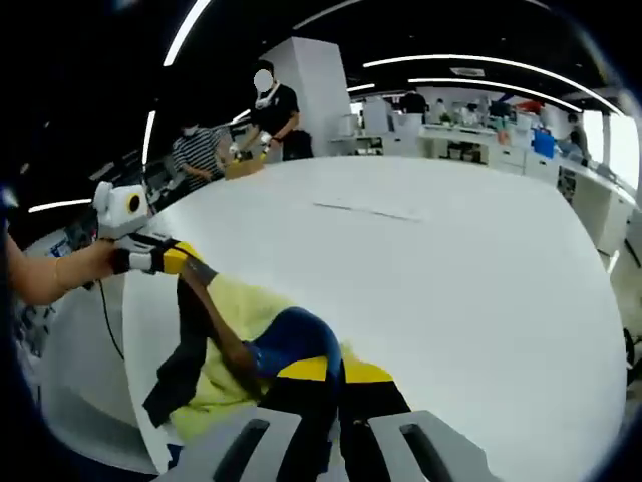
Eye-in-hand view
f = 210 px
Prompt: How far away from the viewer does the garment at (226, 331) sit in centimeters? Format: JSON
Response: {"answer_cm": 18.9}

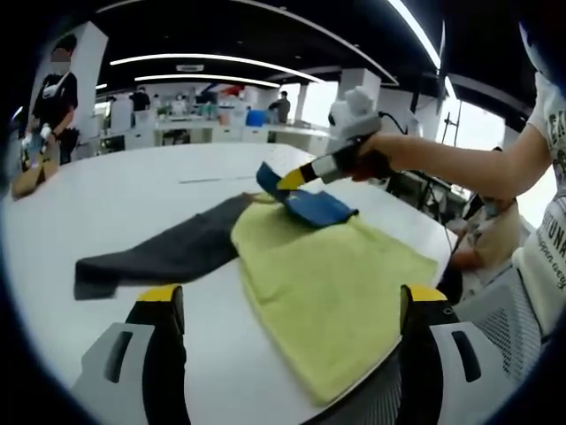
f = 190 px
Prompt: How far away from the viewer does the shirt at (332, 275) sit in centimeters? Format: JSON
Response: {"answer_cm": 27.2}

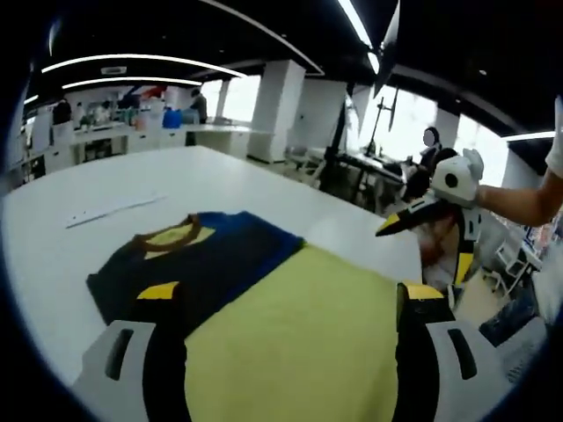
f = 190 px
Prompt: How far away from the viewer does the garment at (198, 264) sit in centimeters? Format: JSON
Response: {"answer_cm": 23.6}

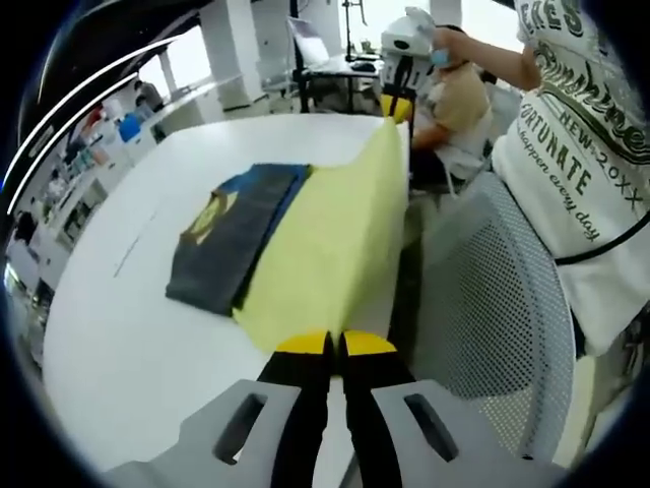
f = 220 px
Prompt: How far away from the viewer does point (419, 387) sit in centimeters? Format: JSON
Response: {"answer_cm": 5.4}

